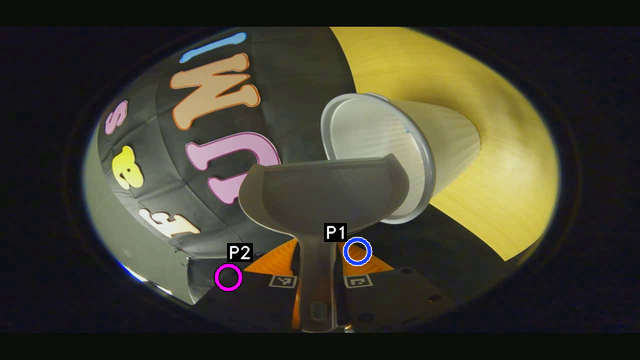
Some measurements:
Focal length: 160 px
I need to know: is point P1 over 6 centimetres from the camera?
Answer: Yes
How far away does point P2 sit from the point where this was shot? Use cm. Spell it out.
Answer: Six centimetres
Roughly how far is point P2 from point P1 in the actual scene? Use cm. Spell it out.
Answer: Nine centimetres
